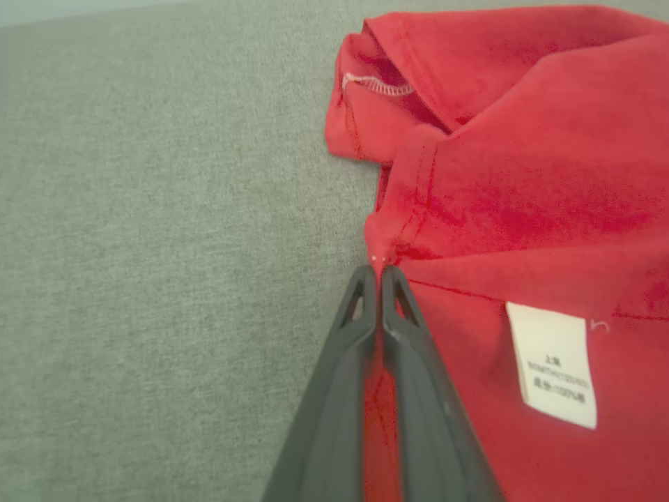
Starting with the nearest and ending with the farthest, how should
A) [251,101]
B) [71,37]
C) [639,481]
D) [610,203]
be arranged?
1. [639,481]
2. [610,203]
3. [251,101]
4. [71,37]

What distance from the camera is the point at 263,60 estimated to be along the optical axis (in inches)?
7.22

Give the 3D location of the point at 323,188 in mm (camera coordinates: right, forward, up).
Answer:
(-4, 145, 27)

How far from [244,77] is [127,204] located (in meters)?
0.09

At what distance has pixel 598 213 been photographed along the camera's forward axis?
112 mm

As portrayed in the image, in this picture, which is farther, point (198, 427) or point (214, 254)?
point (214, 254)

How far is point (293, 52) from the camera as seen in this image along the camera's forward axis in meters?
0.19

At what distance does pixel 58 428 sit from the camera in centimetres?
11.3

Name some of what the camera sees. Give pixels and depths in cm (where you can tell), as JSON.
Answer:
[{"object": "garment", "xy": [581, 174], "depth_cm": 11.2}, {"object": "white care label", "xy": [553, 362]}]

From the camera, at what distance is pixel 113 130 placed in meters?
0.17

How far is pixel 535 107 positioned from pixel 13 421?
0.705 feet

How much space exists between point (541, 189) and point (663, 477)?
3.96 inches

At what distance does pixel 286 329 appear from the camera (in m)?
0.12

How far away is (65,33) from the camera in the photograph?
0.677 feet

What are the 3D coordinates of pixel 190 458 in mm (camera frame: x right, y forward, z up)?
(-47, 108, -67)

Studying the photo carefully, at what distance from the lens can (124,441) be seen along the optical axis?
0.363ft

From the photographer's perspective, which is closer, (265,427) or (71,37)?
(265,427)

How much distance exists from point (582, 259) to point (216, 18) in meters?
0.23
